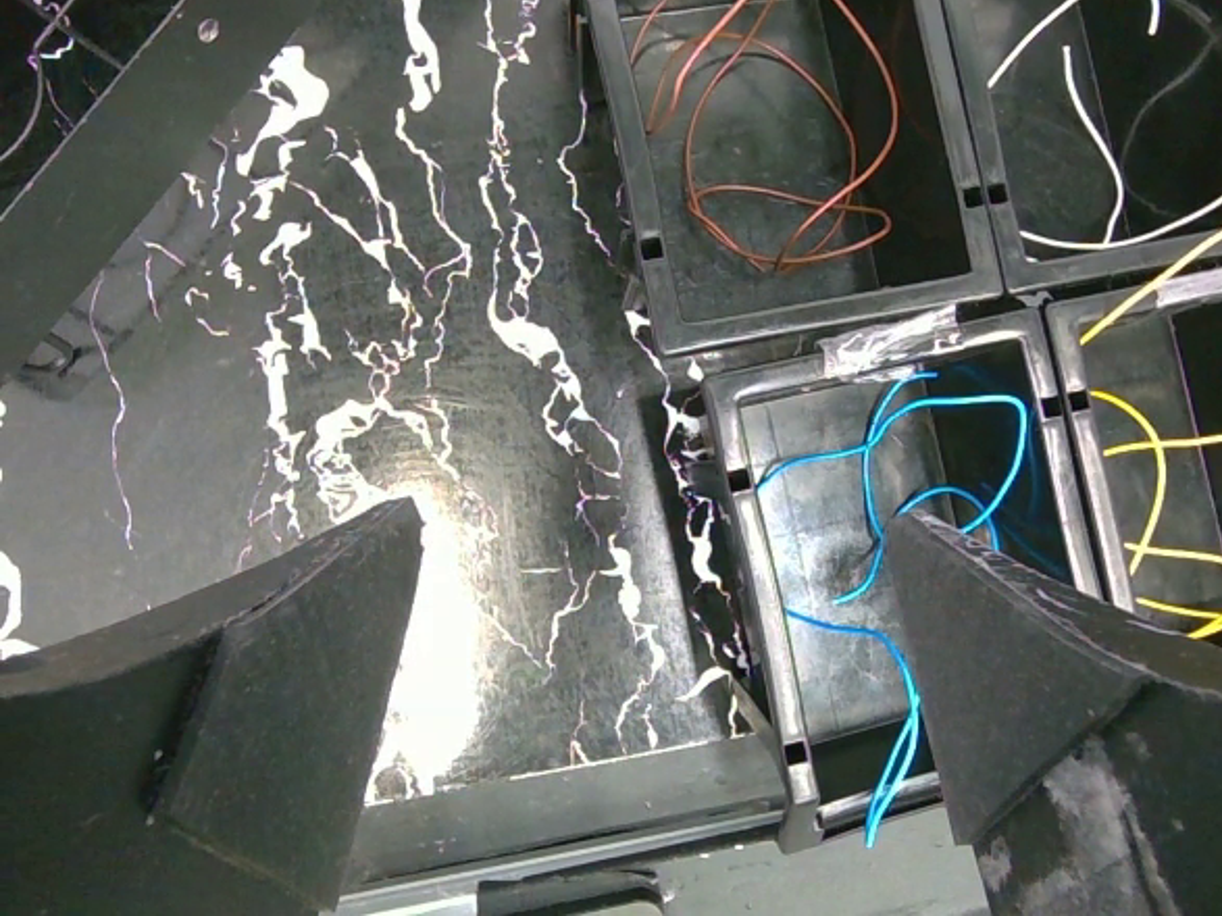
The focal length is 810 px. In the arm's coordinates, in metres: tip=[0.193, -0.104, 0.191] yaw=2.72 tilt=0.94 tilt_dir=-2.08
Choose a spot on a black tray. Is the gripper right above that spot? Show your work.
Black tray: pixel (710, 300)
Where the gripper would land: (610, 502)
Gap right in the image ≈ 0.039 m
Gap up in the image ≈ 0.083 m
Image right, in the arm's axes = (cos(yaw), sin(yaw)) = (cos(2.72), sin(2.72)) = (-0.912, 0.409)
Image up, in the arm's axes = (-sin(yaw), cos(yaw)) = (-0.409, -0.912)
Move = gap right × image right + gap up × image up = 0.039 × (-0.912, 0.409) + 0.083 × (-0.409, -0.912) = (-0.070, -0.060) m
New position = tip + move = (0.193, -0.104) + (-0.070, -0.060) = (0.123, -0.164) m
Length of the move = √((-0.070)² + (-0.060)²) = 0.092 m
Lined up (within 0.02 m)? 0.092 ≥ 0.02, so no
